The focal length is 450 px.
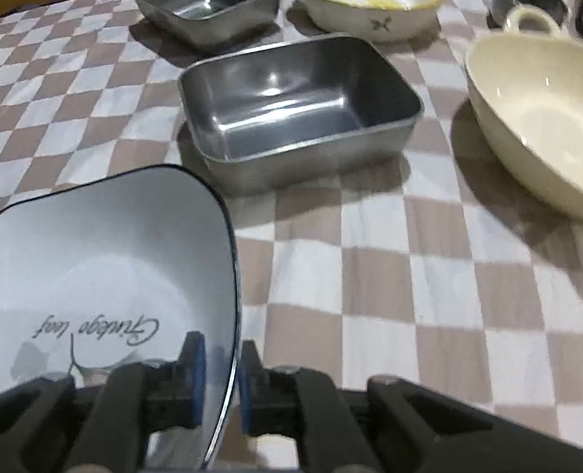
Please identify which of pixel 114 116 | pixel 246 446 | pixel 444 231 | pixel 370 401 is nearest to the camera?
pixel 370 401

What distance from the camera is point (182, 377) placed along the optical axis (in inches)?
3.80

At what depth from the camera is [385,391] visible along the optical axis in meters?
0.085

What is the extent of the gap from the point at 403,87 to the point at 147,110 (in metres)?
0.198

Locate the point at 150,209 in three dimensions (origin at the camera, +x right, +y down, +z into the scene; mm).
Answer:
(-62, -12, 193)

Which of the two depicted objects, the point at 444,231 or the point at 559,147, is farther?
the point at 559,147

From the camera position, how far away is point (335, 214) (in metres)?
0.269

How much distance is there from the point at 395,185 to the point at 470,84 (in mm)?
86

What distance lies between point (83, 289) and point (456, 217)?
0.708 ft

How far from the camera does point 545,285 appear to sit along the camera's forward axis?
23.6cm

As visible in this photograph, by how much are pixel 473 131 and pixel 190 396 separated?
295 millimetres

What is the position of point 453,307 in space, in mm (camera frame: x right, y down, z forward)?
(89, 38, 232)

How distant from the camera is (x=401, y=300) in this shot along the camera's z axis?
0.235m

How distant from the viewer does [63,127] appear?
0.339 metres

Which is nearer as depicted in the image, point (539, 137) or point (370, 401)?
point (370, 401)

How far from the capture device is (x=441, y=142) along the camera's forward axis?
304mm

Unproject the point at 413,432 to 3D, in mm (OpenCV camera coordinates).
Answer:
(21, 32, 69)

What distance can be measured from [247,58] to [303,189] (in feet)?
0.399

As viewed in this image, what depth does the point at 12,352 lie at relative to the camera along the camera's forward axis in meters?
0.179

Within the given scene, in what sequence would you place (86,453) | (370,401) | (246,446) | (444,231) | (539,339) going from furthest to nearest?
(444,231), (539,339), (246,446), (370,401), (86,453)

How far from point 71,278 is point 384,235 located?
0.173 metres

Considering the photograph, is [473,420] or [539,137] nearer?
[473,420]

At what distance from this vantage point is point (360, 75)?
13.11 inches
